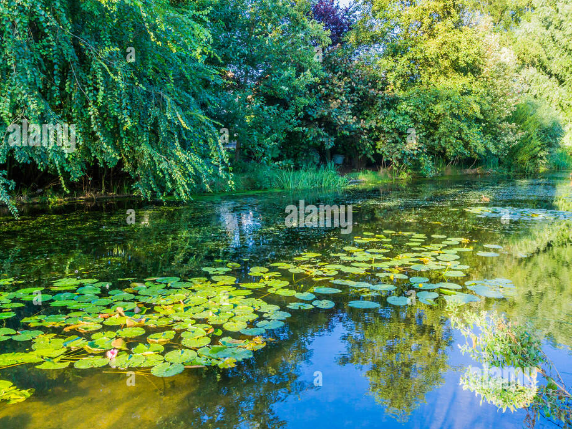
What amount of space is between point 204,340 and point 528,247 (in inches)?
201

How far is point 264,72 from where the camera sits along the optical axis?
14899 mm

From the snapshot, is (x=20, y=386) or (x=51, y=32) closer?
(x=20, y=386)

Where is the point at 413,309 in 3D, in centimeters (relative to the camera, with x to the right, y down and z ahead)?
(112, 83, 382)

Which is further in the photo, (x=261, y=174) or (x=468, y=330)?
(x=261, y=174)

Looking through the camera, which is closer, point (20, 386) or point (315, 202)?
point (20, 386)

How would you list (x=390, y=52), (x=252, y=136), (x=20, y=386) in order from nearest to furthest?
(x=20, y=386), (x=252, y=136), (x=390, y=52)

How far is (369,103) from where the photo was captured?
1805 cm

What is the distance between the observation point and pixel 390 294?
4.23 meters

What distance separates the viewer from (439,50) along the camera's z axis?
60.3 feet

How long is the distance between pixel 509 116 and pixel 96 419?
23587 millimetres

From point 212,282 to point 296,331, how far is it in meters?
1.41

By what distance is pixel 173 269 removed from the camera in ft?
17.0

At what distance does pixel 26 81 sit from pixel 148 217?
3235 mm

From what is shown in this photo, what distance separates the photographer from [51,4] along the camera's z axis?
7123mm

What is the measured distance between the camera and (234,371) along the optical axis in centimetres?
280

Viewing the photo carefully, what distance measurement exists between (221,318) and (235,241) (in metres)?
3.22

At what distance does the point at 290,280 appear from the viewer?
15.4 ft

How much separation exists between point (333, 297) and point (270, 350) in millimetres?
1242

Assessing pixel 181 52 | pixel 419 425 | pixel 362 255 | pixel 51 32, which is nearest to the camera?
pixel 419 425

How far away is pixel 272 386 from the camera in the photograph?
2651 mm

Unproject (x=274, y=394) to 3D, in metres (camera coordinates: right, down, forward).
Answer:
(-0.07, 1.05, 2.58)

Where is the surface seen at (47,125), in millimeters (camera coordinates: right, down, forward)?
(-3473, -1288, 6976)
